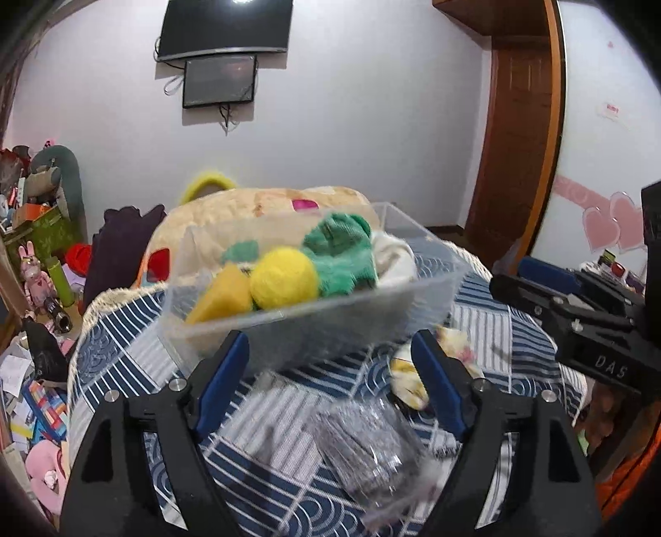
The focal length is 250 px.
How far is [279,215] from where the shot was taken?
0.282 meters

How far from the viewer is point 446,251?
0.229 metres

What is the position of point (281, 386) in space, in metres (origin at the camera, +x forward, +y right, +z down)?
(0.184, -0.039, 0.095)

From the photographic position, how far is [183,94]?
35.95 inches

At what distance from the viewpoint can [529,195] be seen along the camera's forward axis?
1422 mm

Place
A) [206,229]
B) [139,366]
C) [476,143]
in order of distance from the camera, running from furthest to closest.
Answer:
[476,143]
[206,229]
[139,366]

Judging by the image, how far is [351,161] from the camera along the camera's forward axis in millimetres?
1551

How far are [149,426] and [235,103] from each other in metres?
1.456

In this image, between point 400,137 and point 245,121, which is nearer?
point 245,121

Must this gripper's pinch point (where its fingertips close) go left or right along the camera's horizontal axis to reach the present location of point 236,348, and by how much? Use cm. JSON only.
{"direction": "left", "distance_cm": 3.9}

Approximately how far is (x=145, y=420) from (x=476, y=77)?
255.0 cm

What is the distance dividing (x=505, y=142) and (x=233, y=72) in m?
2.004

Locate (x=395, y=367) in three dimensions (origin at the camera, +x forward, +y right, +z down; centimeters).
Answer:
(17.8, 4.9, 7.6)

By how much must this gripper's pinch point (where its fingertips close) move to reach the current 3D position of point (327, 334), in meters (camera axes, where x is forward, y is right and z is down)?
(0.052, -0.002, 0.015)

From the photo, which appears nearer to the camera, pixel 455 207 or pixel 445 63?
pixel 445 63

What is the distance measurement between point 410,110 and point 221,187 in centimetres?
135.4

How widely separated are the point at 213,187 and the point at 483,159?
2.127 meters

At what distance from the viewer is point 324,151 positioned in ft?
4.777

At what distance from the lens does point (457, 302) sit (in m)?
0.257

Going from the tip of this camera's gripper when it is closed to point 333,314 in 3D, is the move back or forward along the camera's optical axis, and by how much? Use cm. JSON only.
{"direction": "forward", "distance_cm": 3.9}

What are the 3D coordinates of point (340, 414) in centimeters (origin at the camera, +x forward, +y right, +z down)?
(14.1, 0.6, 9.3)

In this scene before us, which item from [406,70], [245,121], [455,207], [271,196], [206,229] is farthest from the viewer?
[455,207]

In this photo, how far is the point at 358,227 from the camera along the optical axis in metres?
0.196

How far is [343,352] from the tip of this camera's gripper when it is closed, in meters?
0.084

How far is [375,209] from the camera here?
0.317 m

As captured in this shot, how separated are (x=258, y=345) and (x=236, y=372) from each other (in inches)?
2.86
